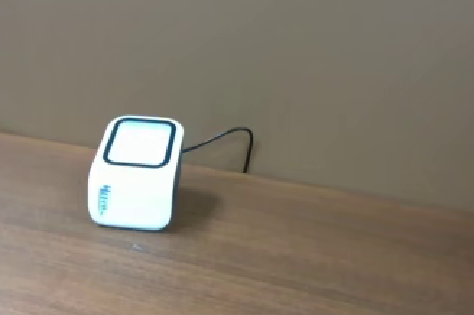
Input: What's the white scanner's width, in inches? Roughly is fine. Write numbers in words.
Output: Four inches.
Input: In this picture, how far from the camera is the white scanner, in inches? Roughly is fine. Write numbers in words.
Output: Nineteen inches.
